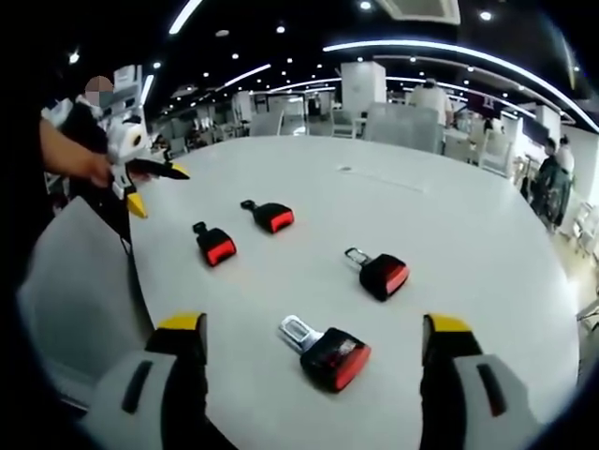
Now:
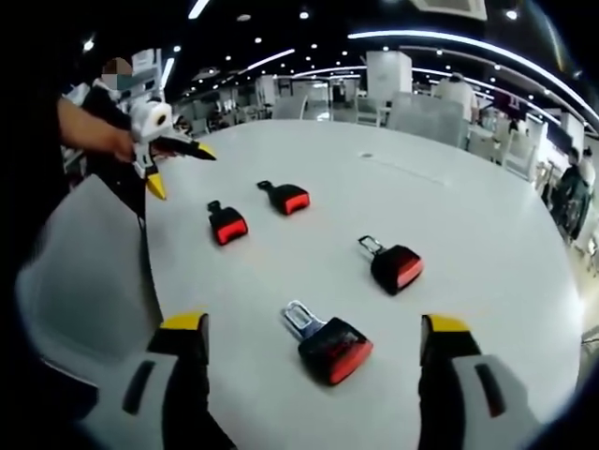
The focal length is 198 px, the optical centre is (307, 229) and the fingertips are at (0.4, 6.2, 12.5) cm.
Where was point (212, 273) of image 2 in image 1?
[206, 294]
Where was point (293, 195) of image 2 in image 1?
[277, 213]
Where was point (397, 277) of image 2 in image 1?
[385, 285]
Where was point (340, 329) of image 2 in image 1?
[338, 338]
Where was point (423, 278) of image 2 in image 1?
[410, 284]
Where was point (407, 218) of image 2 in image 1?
[389, 228]
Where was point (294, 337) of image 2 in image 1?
[293, 350]
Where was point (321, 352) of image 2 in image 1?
[322, 361]
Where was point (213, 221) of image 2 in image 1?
[201, 243]
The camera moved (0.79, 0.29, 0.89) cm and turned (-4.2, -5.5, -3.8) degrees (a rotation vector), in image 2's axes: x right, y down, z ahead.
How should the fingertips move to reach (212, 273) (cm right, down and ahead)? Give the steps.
In image 1: (206, 294)
Lens distortion: too large to triangulate
Estimated depth ≈ 23.7 cm
Right of the camera ≈ -12.5 cm
Down from the camera ≈ 5.8 cm
Offset = (right, down, depth) - fingertips = (-12.5, 5.8, 23.7) - (0.4, 6.2, 12.5) = (-12.9, -0.4, 11.2) cm
Is that point where the fingertips would close? no
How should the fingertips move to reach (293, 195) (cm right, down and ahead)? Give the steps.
In image 1: (277, 213)
Lens distortion: small
Without the rotation = (277, 213) rotated by (4.2, 5.5, 3.8) degrees = (298, 197)
Parallax in x = 298 - 293 = 5 px, too small to triangulate
Estimated depth ≈ 32.0 cm
Right of the camera = (x - centre x) × depth / focal length = (293 - 307) × 32.0 / 198 = -2.3 cm
Down from the camera = (y - centre y) × depth / focal length = (195 - 229) × 32.0 / 198 = -5.5 cm
Offset = (right, down, depth) - fingertips = (-2.3, -5.5, 32.0) - (0.4, 6.2, 12.5) = (-2.7, -11.7, 19.5) cm
Is that point where the fingertips would close? no
